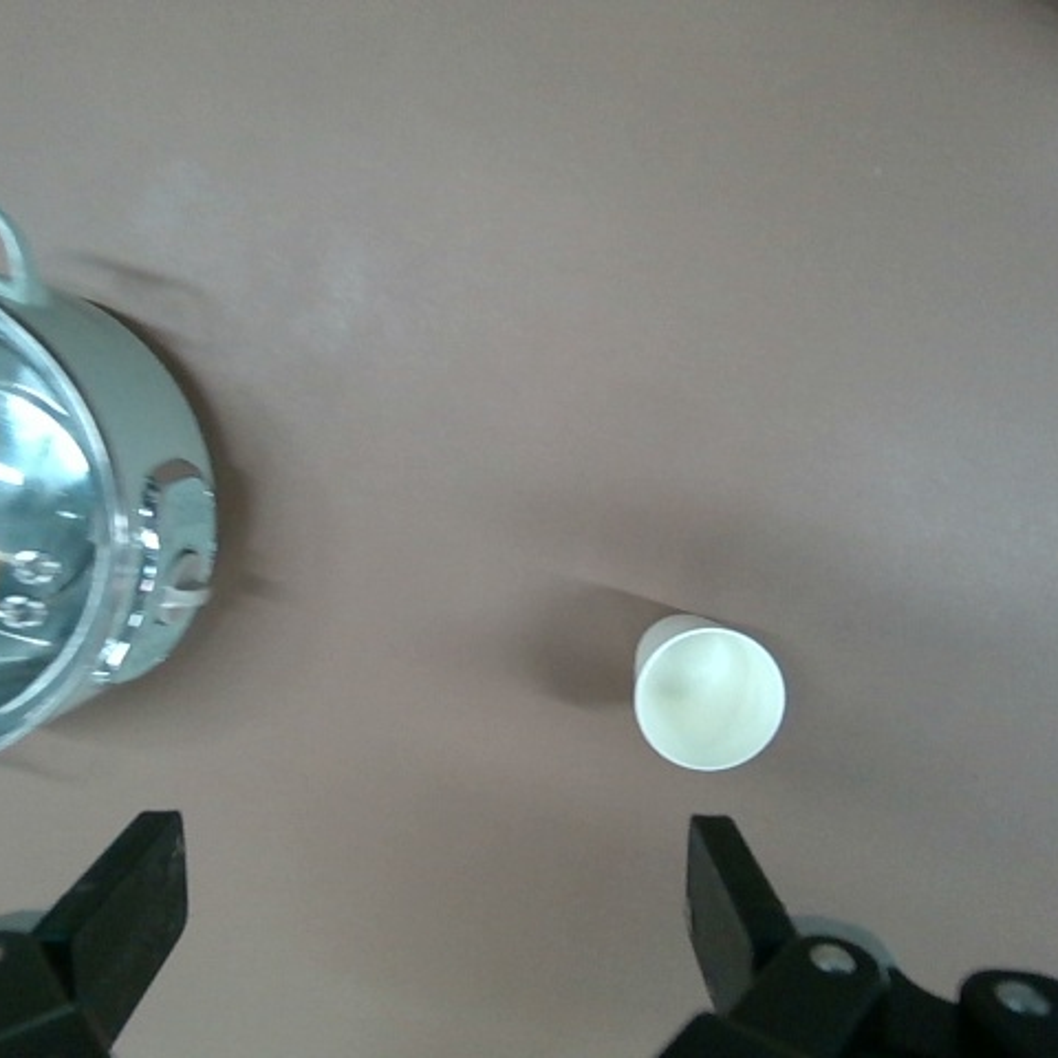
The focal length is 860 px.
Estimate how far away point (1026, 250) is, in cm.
48.7
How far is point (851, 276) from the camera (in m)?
0.491
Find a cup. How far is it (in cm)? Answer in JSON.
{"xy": [710, 693], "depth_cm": 46.9}
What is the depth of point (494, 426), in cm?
50.8
